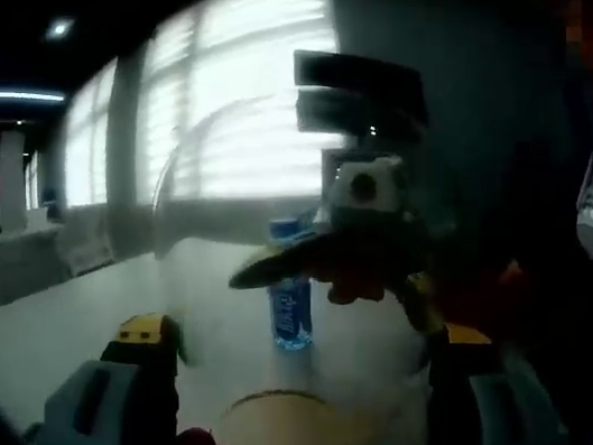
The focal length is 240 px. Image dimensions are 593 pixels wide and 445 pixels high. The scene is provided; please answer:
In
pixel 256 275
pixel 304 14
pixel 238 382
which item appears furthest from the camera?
pixel 304 14

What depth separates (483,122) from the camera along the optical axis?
2.932ft

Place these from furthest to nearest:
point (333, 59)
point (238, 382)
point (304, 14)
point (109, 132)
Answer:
1. point (109, 132)
2. point (304, 14)
3. point (333, 59)
4. point (238, 382)

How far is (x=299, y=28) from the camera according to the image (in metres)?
1.21

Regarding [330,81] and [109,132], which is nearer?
[330,81]

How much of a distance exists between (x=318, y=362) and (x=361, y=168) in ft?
0.94

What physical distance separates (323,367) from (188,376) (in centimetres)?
20.7

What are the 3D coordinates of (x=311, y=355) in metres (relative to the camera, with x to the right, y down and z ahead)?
(0.022, 0.214, 0.339)

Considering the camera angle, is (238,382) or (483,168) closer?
(238,382)

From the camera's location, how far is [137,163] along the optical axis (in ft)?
5.76

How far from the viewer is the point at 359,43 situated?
1108 millimetres

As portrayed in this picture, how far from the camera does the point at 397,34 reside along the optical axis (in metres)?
0.99

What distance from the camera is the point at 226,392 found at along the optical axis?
256 mm

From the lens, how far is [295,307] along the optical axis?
0.35 meters

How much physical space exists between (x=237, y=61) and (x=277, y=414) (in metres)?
1.85

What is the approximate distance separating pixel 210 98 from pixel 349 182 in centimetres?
166.4

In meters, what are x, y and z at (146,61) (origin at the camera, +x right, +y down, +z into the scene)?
(-1.547, -1.607, 1.620)

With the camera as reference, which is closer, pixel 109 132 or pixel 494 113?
pixel 494 113

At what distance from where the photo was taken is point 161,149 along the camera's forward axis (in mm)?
1656

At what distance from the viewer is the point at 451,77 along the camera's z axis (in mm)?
908

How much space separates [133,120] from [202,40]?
0.98 metres

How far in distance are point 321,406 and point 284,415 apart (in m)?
0.04

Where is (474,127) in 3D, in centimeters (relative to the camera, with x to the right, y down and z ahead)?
(93.9, -50.0, 91.9)
